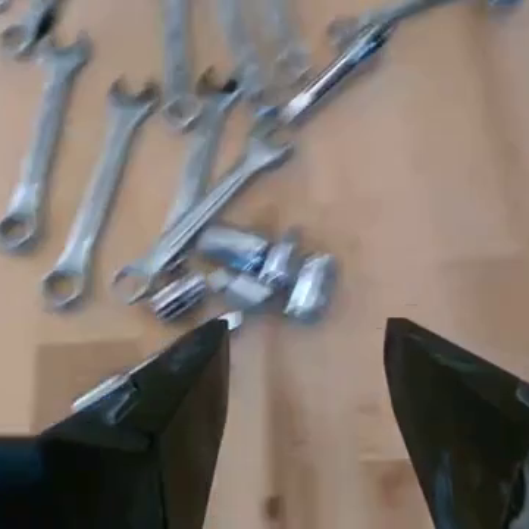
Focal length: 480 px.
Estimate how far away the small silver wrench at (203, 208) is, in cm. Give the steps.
Physical size: about 9.3 cm
Opposite edges: (135, 277), (274, 138)
Apparent size = sqrt((274 - 135)^2 + (277 - 138)^2) = 197 px
Distance = focal length * physical size / apparent size = 480 * 9.3 / 197 = 22.7 cm
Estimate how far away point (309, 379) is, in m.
0.199
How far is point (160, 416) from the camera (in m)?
0.064
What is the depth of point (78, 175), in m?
0.224
